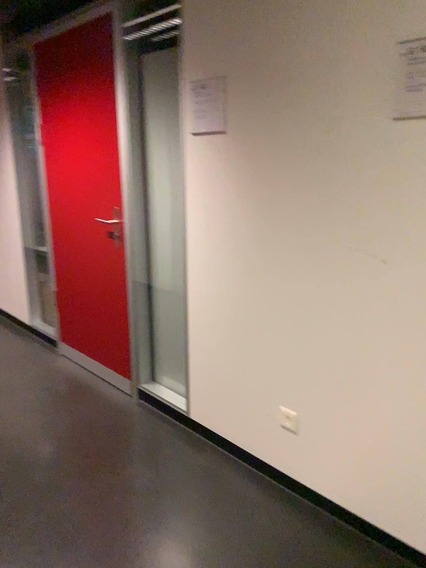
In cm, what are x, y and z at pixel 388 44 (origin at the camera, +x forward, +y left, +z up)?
(139, -52, 69)

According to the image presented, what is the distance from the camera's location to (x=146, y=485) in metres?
2.06

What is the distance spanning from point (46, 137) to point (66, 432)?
6.15 feet

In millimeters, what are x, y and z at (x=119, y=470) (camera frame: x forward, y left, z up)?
(2164, 423, -884)

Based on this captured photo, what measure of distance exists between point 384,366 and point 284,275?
50 centimetres

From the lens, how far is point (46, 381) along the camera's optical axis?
3.04 m

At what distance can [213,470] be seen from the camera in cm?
216

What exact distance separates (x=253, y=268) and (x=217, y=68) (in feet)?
2.69

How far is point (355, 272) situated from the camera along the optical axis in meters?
1.61

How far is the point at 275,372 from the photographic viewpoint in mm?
1958

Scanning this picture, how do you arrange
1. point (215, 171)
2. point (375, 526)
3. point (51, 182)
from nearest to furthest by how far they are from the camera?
1. point (375, 526)
2. point (215, 171)
3. point (51, 182)

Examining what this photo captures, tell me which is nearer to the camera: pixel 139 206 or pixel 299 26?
pixel 299 26

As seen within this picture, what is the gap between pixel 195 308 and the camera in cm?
225

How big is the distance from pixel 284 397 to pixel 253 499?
452mm

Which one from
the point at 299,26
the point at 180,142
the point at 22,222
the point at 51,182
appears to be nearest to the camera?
the point at 299,26

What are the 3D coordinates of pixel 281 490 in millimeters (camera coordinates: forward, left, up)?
(2029, -300, -914)

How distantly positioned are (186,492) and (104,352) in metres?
1.26

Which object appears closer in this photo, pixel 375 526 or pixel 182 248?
pixel 375 526

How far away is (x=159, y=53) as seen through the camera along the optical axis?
231 centimetres

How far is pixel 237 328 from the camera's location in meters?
2.08

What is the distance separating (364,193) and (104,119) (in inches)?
63.4

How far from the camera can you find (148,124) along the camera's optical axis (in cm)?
244

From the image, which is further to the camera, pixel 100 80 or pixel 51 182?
pixel 51 182
